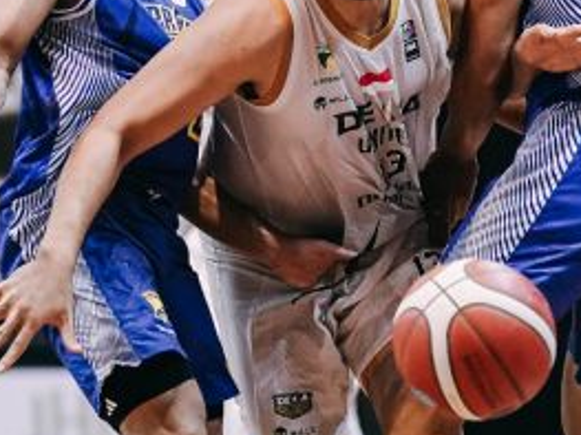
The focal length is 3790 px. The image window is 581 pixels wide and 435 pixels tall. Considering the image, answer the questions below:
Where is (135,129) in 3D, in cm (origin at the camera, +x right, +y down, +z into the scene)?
(-31, -18, 757)

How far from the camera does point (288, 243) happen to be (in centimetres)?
846

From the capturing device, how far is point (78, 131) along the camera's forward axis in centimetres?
830

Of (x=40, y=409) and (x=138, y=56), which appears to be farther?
(x=40, y=409)

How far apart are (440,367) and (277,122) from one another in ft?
3.24

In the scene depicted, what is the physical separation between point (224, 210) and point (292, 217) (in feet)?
0.56

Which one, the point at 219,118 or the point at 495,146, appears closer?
the point at 219,118

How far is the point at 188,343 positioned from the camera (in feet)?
28.0

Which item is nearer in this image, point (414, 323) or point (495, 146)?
point (414, 323)

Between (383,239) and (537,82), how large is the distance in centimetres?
69

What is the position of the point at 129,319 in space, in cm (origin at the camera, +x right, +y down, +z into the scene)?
(-34, 21, 800)

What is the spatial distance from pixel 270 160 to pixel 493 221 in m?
0.77

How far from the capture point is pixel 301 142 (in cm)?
814

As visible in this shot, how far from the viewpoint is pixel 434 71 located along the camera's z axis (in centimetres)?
817

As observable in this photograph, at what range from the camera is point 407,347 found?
7.37 m

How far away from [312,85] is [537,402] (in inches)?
592

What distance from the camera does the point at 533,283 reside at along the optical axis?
7.47m

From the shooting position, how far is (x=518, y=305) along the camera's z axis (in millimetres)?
7272

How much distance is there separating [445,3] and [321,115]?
41 cm

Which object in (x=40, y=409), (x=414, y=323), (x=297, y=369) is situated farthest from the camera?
(x=40, y=409)

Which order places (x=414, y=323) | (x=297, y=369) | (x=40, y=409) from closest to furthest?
1. (x=414, y=323)
2. (x=297, y=369)
3. (x=40, y=409)

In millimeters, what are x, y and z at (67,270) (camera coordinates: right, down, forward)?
(-424, 101, 7226)

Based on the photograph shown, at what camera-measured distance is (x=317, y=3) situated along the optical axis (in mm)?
7916
